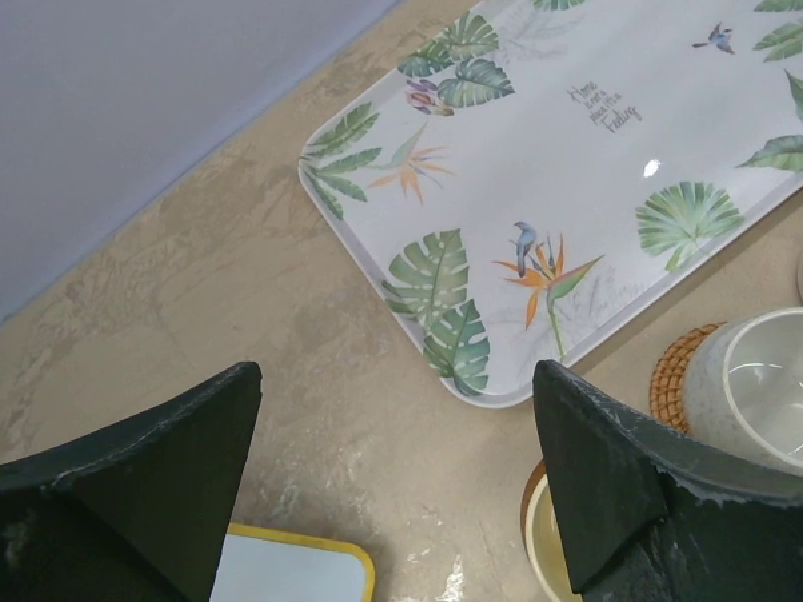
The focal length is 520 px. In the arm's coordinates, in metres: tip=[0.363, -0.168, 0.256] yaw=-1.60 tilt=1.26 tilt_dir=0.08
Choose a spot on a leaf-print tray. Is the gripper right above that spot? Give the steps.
Leaf-print tray: at (546, 164)
Going straight down, the gripper lands at: (511, 455)
Offset right in the picture ≈ 0.045 m
Offset up in the picture ≈ 0.218 m
Picture right, in the arm's axes = (cos(yaw), sin(yaw)) = (cos(-1.60), sin(-1.60)) = (-0.029, -1.000)
Picture up, in the arm's axes = (-sin(yaw), cos(yaw)) = (1.000, -0.029)
Move = offset right × picture right + offset up × picture up = 0.045 × (-0.029, -1.000) + 0.218 × (1.000, -0.029) = (0.217, -0.051) m
New position = tip + move = (0.363, -0.168) + (0.217, -0.051) = (0.580, -0.219) m
Length of the move = √(0.217² + (-0.051)²) = 0.223 m
Lined up (within 0.02 m)? 0.223 ≥ 0.02, so no
